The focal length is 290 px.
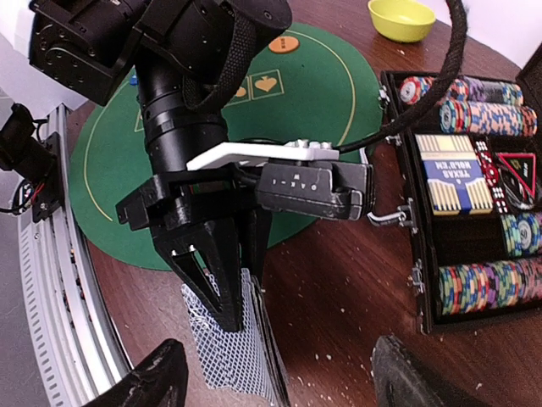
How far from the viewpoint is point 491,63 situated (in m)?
0.347

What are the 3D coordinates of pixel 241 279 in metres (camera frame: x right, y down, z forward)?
(-0.020, 0.048, 0.173)

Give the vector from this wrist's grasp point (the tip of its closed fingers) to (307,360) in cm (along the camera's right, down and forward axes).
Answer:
(2.6, 7.7, 12.1)

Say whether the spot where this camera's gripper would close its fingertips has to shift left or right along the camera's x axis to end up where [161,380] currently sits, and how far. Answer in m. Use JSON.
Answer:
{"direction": "left", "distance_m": 0.037}

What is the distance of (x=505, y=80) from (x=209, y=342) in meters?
0.451

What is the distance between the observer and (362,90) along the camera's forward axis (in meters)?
0.345

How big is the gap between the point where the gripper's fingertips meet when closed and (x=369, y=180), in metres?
0.082

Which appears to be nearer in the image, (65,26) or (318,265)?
(65,26)

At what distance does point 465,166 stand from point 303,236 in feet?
0.579

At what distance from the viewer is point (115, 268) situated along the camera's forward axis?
28.3cm

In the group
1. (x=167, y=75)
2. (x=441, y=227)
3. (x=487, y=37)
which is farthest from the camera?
(x=487, y=37)

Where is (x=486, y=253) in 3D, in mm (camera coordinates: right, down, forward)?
(197, 48, 216)

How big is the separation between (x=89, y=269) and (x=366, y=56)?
0.480 meters

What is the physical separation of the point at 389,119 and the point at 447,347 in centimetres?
24.3

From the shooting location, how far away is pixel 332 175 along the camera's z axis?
4.63 inches

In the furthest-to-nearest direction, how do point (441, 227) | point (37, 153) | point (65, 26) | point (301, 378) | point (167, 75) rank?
point (37, 153), point (441, 227), point (301, 378), point (167, 75), point (65, 26)

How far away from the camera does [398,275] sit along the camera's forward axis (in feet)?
0.765

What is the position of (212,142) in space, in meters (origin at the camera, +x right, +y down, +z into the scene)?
(-0.039, -0.036, 0.173)

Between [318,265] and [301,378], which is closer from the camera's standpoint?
[301,378]

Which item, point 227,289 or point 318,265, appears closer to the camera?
point 227,289

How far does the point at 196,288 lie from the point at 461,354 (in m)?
0.225

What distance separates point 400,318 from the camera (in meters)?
0.215

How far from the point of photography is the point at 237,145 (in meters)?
0.137

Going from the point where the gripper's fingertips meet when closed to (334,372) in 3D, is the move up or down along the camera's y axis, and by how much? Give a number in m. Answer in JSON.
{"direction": "down", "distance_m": 0.085}

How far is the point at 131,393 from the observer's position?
0.057 meters

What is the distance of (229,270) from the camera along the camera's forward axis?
0.163 m

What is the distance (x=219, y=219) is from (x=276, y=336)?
0.130m
